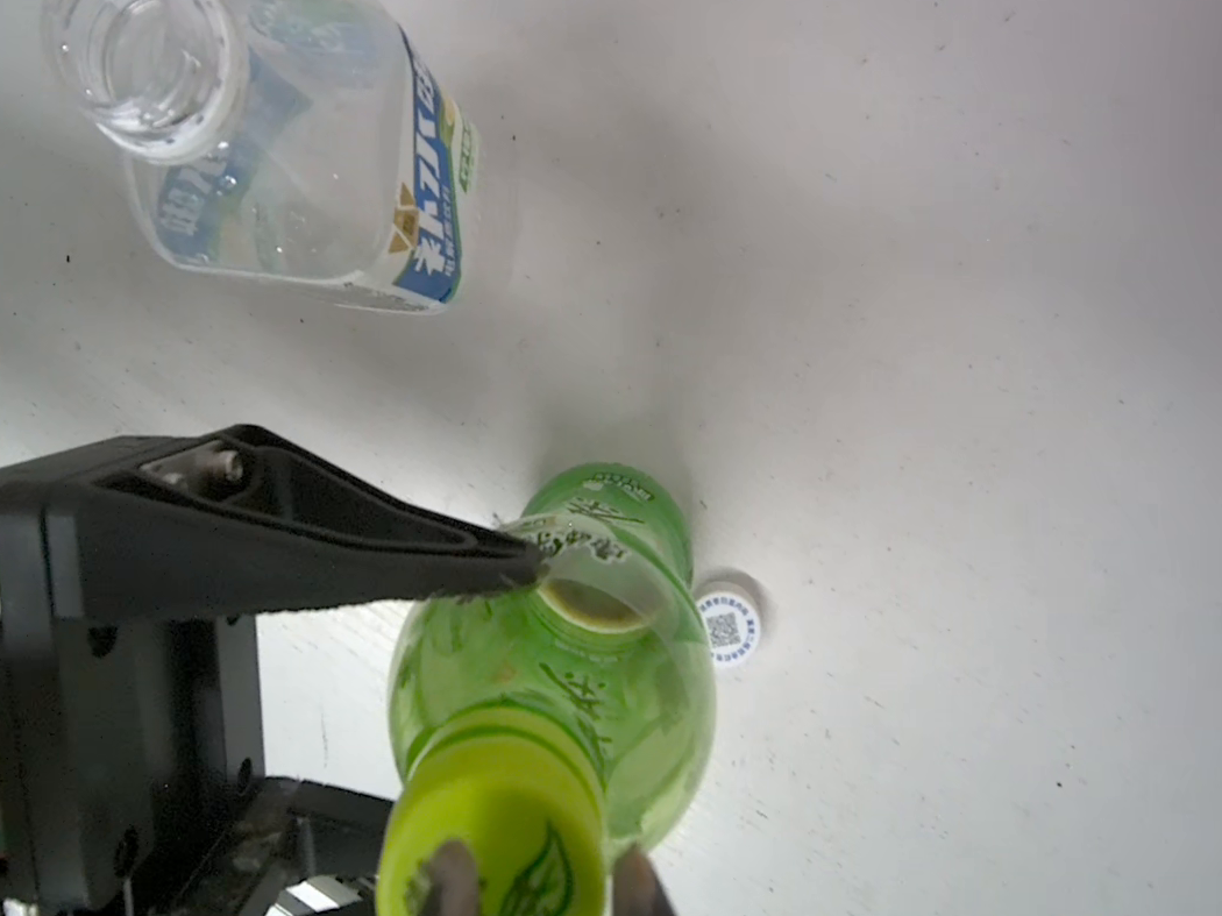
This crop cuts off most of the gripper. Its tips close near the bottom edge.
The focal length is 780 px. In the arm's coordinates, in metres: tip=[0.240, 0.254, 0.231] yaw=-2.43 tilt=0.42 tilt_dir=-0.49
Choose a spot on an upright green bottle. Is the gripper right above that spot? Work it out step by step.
Upright green bottle: at (655, 712)
Where the gripper would land: (538, 897)
Gap right in the picture: about 0.013 m
Gap up in the picture: about 0.002 m
Picture right, in the arm's axes = (cos(yaw), sin(yaw)) = (cos(-2.43), sin(-2.43)) = (-0.757, -0.653)
Picture up, in the arm's axes = (-sin(yaw), cos(yaw)) = (0.653, -0.757)
Move = gap right * picture right + gap up * picture up = 0.013 * (-0.757, -0.653) + 0.002 * (0.653, -0.757) = (-0.009, -0.010) m
Goal = tip + move = (0.240, 0.254) + (-0.009, -0.010) = (0.231, 0.244) m
Length of the move = sqrt((-0.009)^2 + (-0.010)^2) = 0.013 m
Lined up (within 0.02 m)? 0.013 < 0.02, so yes
